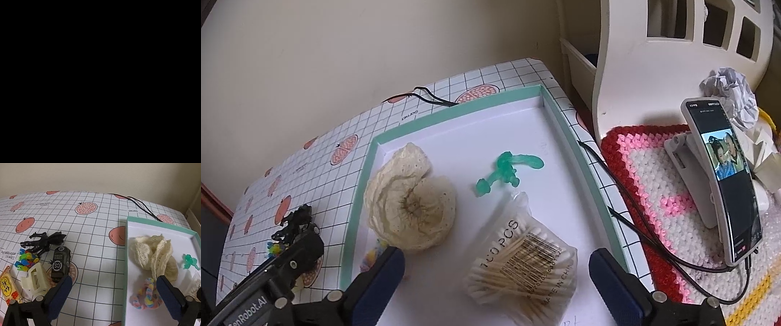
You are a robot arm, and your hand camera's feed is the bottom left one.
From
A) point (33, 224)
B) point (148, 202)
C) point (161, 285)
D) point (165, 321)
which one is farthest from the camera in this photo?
point (148, 202)

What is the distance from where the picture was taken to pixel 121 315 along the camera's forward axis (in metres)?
0.144

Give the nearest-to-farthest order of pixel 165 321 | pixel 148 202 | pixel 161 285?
pixel 161 285 < pixel 165 321 < pixel 148 202

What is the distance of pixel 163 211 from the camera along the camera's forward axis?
33.3 centimetres

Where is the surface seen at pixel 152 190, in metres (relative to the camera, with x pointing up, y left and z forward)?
(0.238, -0.220, 0.384)

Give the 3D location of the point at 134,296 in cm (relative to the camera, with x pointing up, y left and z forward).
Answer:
(-8.8, -5.6, 16.1)

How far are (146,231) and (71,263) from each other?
19.4 centimetres

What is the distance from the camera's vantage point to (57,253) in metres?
0.190

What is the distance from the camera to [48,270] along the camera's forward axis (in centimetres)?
18.9

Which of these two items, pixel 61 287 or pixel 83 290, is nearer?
pixel 61 287

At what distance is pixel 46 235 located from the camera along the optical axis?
205mm

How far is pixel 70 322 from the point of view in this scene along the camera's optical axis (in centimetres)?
13.5

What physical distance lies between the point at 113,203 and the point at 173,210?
0.247 meters

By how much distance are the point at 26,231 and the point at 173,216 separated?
0.485 metres

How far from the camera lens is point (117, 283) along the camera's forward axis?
18.0cm

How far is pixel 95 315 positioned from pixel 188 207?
0.588m

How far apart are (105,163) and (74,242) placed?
34.0cm

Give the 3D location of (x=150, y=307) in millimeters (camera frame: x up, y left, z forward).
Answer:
(-95, -72, 128)

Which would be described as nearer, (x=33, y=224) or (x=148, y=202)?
(x=33, y=224)

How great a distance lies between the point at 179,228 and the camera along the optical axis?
0.783 feet

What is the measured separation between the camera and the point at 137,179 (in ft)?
1.208

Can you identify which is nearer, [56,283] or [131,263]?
[56,283]

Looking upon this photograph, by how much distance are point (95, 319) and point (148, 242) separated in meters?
0.177
